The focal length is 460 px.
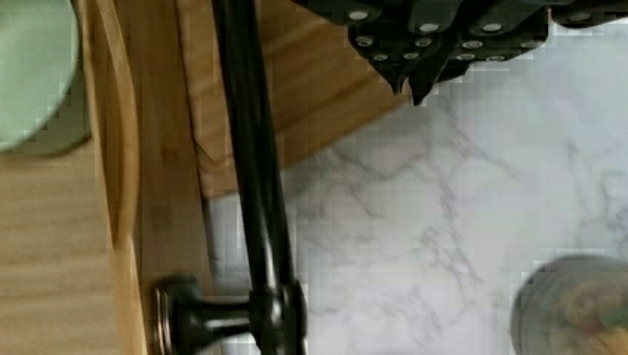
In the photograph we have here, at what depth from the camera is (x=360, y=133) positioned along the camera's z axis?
310 millimetres

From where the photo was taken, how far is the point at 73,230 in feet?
0.938

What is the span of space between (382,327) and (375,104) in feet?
0.482

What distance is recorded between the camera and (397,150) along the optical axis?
0.307 metres

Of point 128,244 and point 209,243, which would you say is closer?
point 128,244

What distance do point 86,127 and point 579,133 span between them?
30.7 centimetres

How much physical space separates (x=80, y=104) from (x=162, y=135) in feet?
0.160

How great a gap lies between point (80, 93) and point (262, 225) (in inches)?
4.79

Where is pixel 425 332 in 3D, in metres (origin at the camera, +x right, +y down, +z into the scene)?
(0.068, 0.104, 0.298)

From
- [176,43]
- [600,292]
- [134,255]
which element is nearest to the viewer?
[134,255]

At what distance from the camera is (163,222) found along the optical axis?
0.227 meters

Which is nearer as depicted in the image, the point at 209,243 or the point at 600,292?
the point at 600,292

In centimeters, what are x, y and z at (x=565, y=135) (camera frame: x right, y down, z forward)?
(15.9, -2.4, 29.9)

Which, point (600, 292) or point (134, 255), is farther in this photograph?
point (600, 292)

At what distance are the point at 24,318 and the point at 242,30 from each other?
0.737ft

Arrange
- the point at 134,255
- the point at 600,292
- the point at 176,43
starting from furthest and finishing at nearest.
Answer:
the point at 176,43 > the point at 600,292 > the point at 134,255

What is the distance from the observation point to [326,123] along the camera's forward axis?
30.0cm

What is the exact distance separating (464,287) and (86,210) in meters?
0.245

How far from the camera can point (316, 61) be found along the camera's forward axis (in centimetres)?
30.0

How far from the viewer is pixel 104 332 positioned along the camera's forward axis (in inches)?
11.01

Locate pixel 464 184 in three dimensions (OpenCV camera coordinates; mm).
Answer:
(95, 7, 302)

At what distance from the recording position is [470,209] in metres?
0.300

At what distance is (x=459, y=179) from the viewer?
30.2cm
